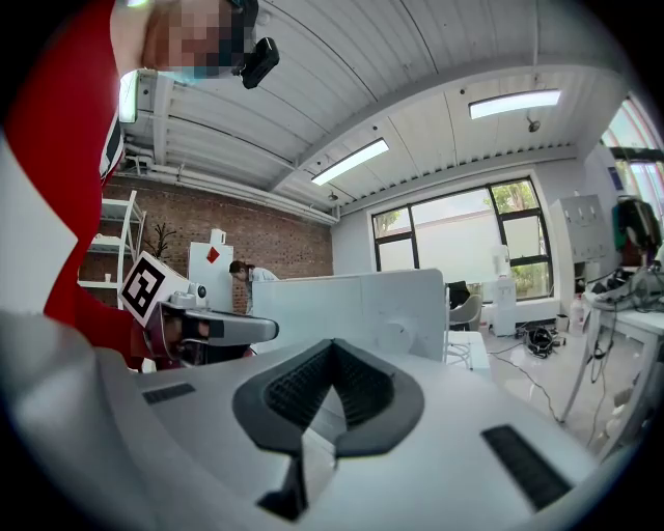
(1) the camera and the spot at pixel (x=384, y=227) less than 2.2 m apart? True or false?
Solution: False
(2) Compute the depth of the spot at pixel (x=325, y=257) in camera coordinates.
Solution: 3.79 m
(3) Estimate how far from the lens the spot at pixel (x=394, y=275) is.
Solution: 0.17 m
